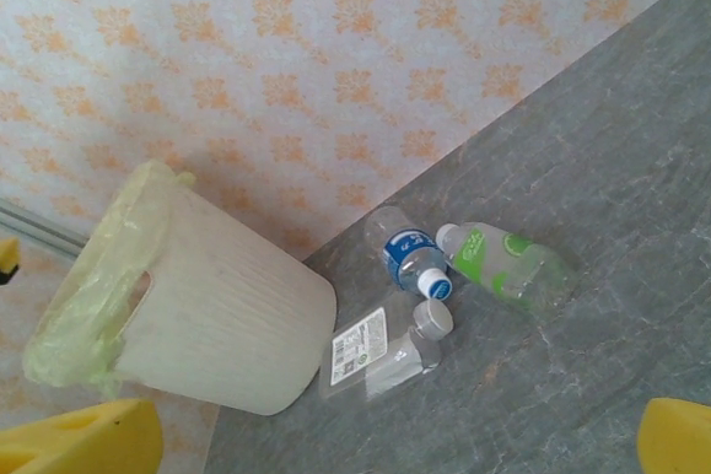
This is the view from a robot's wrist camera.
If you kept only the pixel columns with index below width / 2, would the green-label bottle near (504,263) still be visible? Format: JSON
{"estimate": "no"}
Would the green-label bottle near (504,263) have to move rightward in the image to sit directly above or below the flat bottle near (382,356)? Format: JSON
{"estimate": "no"}
